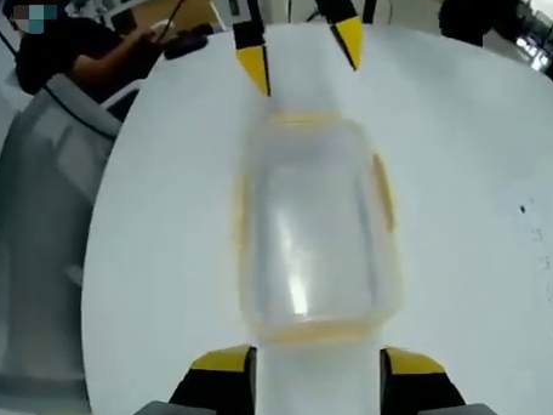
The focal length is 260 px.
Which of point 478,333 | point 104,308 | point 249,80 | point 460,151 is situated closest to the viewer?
point 478,333

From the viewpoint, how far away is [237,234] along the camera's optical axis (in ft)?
0.829

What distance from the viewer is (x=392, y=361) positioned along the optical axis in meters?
0.085

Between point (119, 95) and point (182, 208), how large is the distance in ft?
1.697

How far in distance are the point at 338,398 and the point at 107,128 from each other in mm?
490

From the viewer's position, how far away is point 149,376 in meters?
0.195

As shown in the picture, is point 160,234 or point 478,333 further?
point 160,234

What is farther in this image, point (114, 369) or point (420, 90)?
point (420, 90)

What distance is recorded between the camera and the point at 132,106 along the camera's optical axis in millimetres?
392

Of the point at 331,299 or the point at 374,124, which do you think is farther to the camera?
the point at 374,124

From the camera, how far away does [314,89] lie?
34.4cm

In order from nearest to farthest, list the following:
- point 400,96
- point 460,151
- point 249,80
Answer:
point 460,151 → point 400,96 → point 249,80

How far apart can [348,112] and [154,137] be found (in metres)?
0.272

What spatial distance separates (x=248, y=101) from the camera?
0.344 metres

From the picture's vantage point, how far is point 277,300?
22.0cm

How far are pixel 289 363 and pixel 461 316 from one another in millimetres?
174

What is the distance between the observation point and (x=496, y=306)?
0.599 feet

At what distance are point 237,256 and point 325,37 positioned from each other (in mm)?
452

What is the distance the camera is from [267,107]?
1.093 feet

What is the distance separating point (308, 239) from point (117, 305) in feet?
0.737

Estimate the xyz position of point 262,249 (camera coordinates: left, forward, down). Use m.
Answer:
(0.014, 0.243, 0.040)

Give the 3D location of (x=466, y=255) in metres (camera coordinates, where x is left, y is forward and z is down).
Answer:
(-0.198, 0.214, 0.046)

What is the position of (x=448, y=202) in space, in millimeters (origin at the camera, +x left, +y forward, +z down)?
(-191, 244, -11)
